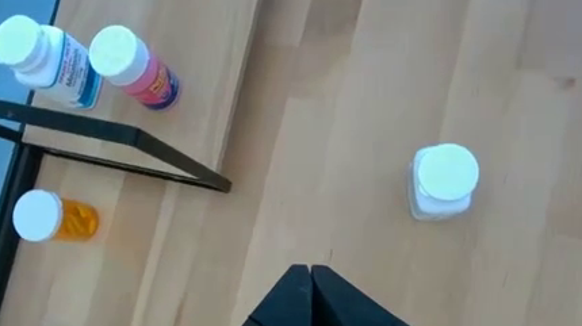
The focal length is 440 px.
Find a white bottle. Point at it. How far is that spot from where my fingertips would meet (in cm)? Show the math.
Where the fingertips would meet: pixel (307, 291), depth ≈ 11.0 cm
White bottle: pixel (45, 57), depth ≈ 33.2 cm
Ahead = object depth - fingertip depth = 33.2 - 11.0 = 22.2 cm
Right of the fingertips ≈ -18.0 cm
Down from the fingertips ≈ -14.0 cm
Total distance = sqrt(ahead^2 + right^2 + down^2) = sqrt(22.2^2 + (-18.0)^2 + (-14.0)^2) = 31.8 cm
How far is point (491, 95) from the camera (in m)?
0.374
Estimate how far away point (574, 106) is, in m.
0.359
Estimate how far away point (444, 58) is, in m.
0.386
